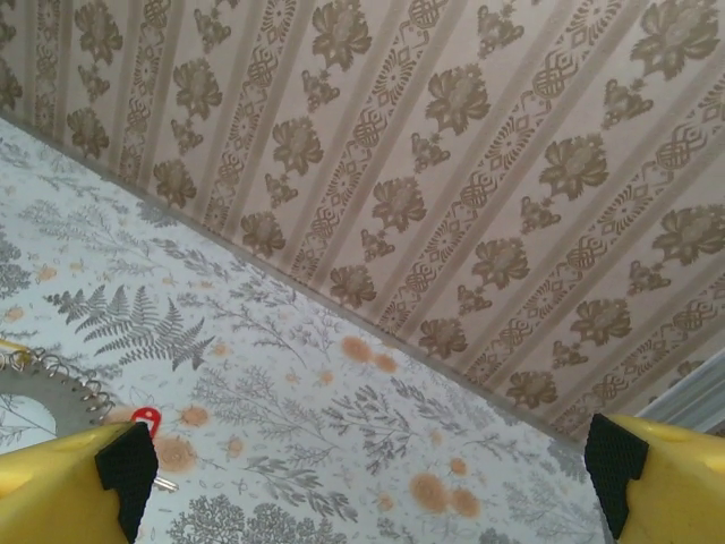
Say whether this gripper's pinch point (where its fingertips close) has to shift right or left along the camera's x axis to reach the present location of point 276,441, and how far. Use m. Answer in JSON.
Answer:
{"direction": "left", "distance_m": 0.083}

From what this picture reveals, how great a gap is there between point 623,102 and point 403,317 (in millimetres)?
351

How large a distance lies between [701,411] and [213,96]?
0.689m

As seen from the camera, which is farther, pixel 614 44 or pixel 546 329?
pixel 546 329

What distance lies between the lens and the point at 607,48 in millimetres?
408

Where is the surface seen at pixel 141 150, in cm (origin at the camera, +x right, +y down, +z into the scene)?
(-30.6, -16.5, 59.8)

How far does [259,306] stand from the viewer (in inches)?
20.76

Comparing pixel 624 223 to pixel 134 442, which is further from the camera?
pixel 624 223

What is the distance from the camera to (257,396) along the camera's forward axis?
43.2 cm

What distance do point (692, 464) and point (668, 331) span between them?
539 mm

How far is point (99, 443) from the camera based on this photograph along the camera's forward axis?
0.256ft

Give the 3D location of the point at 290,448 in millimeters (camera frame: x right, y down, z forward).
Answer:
(-69, 162, 405)

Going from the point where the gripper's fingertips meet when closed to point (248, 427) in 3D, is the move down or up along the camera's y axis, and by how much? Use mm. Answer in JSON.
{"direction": "down", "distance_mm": 107}

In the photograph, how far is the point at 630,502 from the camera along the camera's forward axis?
0.263ft

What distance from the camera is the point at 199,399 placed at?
1.321ft

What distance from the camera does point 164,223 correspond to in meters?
0.567

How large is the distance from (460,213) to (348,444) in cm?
28.3

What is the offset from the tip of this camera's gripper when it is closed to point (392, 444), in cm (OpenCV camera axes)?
(2.7, 14.4, 36.5)

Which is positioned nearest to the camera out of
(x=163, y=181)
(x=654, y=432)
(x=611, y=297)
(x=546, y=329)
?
(x=654, y=432)

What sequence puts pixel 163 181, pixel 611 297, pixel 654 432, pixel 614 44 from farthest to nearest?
pixel 163 181, pixel 611 297, pixel 614 44, pixel 654 432

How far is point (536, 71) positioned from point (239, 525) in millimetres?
483

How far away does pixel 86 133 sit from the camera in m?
0.610

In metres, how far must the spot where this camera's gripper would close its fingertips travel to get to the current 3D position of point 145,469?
0.047

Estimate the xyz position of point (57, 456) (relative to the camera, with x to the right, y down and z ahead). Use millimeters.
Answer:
(-52, 31, 74)

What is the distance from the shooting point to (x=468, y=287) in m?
0.557

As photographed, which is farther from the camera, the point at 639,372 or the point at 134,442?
the point at 639,372

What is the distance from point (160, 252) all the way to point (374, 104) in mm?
303
